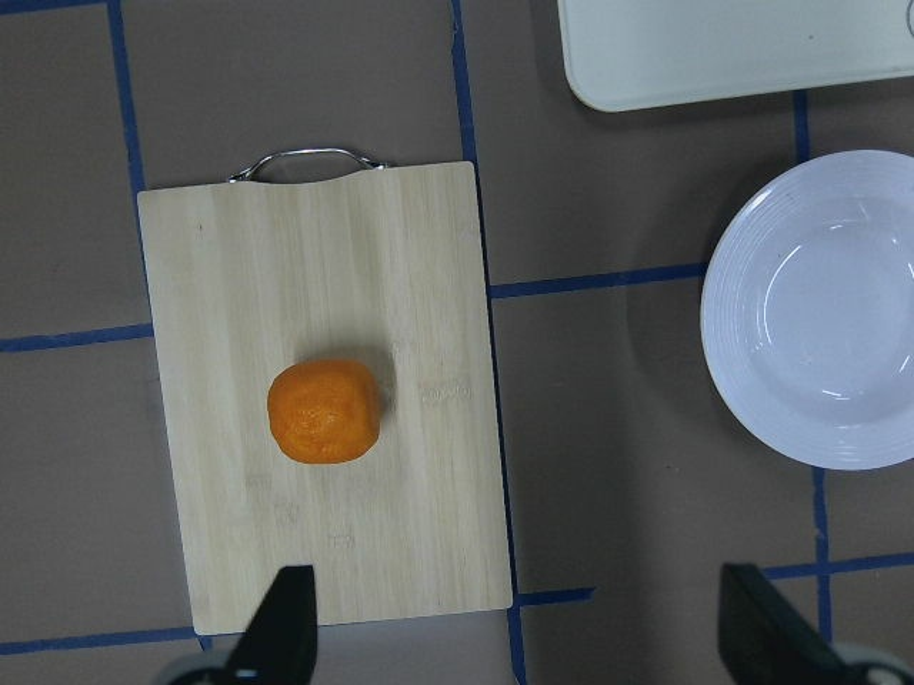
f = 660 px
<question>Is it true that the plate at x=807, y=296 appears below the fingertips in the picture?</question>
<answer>No.</answer>
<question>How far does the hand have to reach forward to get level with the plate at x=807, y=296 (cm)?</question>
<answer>32.9 cm.</answer>
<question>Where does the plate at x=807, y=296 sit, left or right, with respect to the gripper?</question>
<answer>Right.</answer>
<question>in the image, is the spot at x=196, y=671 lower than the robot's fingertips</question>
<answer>Yes.</answer>
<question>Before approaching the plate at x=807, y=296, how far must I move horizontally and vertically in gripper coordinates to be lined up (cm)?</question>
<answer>23.6 cm right, then 5.6 cm up.</answer>
